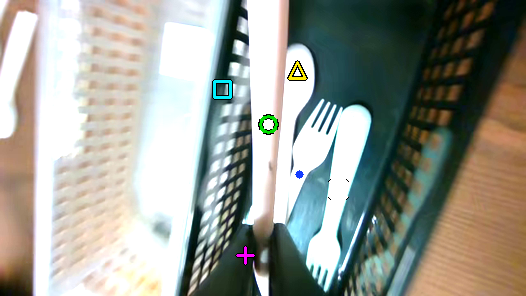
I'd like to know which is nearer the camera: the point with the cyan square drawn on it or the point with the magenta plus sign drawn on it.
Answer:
The point with the magenta plus sign drawn on it.
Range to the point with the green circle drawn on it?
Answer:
8.0 cm.
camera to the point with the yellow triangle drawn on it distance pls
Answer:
20.2 cm.
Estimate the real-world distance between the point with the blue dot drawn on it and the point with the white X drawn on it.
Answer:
3.3 cm.
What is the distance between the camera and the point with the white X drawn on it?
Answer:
20.4 cm.
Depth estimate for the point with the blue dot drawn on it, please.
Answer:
21.8 cm.
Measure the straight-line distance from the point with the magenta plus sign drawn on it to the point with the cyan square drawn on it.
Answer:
10.2 cm.
